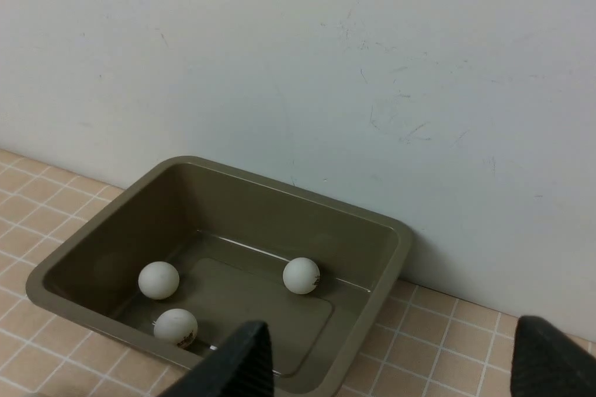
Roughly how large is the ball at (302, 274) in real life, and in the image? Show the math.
Physical size ~ 3.9 cm
Opposite edges: (288, 289), (314, 263)
Apparent size = sqrt((314 - 288)**2 + (289 - 263)**2) = 37 px
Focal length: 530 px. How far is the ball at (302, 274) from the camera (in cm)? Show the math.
Depth = focal length * physical size / apparent size = 530 * 3.9 / 37 = 55.9 cm
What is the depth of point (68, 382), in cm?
50.2
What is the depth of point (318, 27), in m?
0.449
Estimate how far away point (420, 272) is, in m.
0.599
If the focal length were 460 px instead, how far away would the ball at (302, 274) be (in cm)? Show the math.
Depth = focal length * physical size / apparent size = 460 * 3.9 / 37 = 48.5 cm
